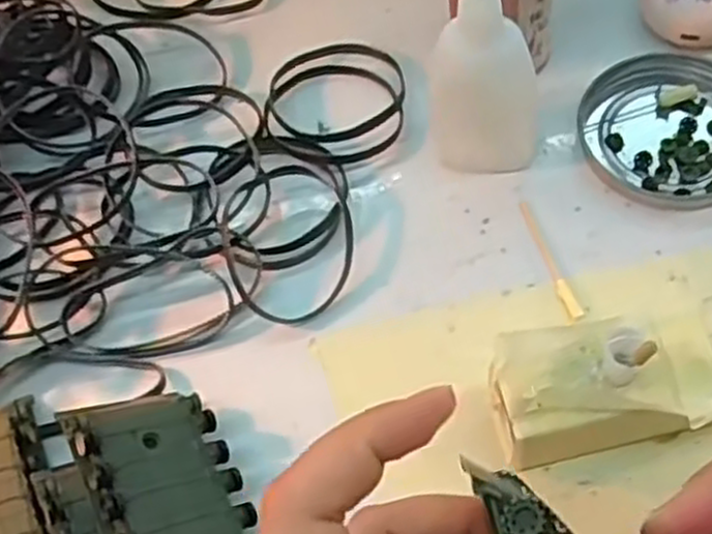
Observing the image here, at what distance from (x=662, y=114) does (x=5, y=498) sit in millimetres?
295

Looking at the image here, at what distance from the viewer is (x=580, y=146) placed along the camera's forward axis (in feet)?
1.111

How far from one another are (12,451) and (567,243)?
214 millimetres

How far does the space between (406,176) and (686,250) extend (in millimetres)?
121

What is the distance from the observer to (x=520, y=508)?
0.171 meters

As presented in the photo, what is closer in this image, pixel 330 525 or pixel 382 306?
pixel 330 525

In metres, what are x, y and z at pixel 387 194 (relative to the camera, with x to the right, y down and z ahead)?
(0.014, -0.030, 0.342)

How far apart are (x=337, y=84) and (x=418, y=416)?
0.754 feet

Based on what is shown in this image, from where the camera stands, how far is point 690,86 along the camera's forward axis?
345 millimetres

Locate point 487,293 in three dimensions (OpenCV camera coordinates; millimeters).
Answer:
(52, 10, 311)

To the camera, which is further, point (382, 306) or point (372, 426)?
point (382, 306)

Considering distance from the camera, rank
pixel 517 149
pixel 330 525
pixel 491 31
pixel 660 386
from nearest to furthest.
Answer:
pixel 330 525, pixel 660 386, pixel 491 31, pixel 517 149

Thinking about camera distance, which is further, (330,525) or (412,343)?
(412,343)

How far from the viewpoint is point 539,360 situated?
256mm

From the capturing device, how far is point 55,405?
1.047 feet

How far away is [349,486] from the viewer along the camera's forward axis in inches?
6.84

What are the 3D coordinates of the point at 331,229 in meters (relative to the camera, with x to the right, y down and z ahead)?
(-0.009, -0.015, 0.335)

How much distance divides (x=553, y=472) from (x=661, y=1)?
221mm

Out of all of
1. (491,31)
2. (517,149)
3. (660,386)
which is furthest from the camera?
(517,149)

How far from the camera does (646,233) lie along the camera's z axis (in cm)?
31.4

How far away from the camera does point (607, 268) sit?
1.013ft

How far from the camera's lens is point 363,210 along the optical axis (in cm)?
34.0

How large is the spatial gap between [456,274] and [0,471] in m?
0.174
